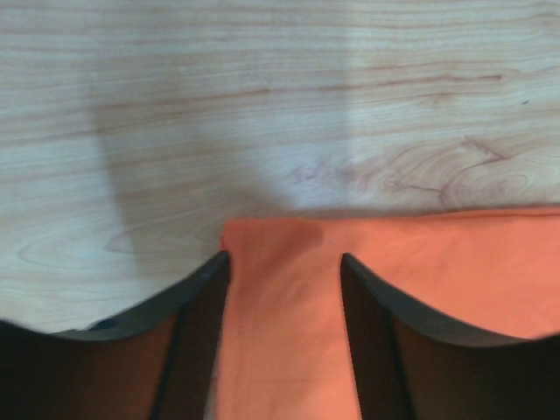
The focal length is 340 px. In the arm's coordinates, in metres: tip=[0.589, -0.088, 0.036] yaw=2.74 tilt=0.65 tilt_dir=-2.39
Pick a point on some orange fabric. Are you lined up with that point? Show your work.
Orange fabric: pixel (485, 267)
Where the gripper would land, going straight down: (274, 246)
Offset right in the picture ≈ 0.139 m
Offset up in the picture ≈ -0.030 m
Picture right, in the arm's axes = (cos(yaw), sin(yaw)) = (cos(2.74), sin(2.74)) = (-0.920, 0.391)
Picture up, in the arm's axes = (-sin(yaw), cos(yaw)) = (-0.391, -0.920)
Move = offset right · picture right + offset up · picture up = 0.139 · (-0.920, 0.391) + (-0.030) · (-0.391, -0.920) = (-0.116, 0.082) m
New position = tip + move = (0.589, -0.088) + (-0.116, 0.082) = (0.473, -0.006) m
Distance to move = √((-0.116)² + 0.082²) = 0.142 m
Lined up (within 0.02 m)? 0.142 ≥ 0.02, so no
